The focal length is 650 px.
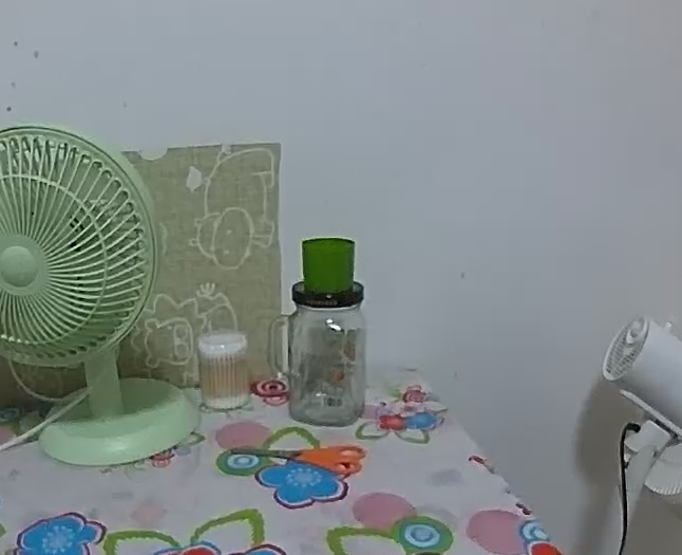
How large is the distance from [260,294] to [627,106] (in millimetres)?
549

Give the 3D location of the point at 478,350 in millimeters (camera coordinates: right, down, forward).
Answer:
(182, 92, 845)

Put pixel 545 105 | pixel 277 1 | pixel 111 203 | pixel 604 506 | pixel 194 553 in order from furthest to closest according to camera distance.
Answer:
1. pixel 604 506
2. pixel 545 105
3. pixel 277 1
4. pixel 111 203
5. pixel 194 553

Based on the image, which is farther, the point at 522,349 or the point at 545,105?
the point at 522,349

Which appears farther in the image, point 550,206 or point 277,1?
point 550,206

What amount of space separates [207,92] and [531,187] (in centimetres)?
40.8

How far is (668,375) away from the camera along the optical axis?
0.714 meters

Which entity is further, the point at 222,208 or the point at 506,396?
the point at 506,396

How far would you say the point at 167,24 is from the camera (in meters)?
0.666

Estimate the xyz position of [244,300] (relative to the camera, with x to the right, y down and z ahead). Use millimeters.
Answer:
(-113, 26, 761)

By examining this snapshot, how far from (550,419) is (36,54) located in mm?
823

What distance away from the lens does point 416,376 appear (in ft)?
2.614

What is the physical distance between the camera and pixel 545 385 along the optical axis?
2.892ft

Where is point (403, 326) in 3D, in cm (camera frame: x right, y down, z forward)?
(7.8, 6.0, 81.3)

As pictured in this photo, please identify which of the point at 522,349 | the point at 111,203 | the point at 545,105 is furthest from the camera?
the point at 522,349

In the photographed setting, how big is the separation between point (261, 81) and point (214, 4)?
0.105 meters

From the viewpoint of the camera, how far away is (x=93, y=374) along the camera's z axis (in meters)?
0.619

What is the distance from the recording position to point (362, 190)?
0.763 metres

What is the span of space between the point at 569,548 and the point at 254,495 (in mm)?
691

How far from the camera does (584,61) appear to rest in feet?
2.561

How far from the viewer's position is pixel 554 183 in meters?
0.813

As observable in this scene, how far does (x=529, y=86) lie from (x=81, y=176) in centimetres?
54.4

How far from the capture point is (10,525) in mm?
472
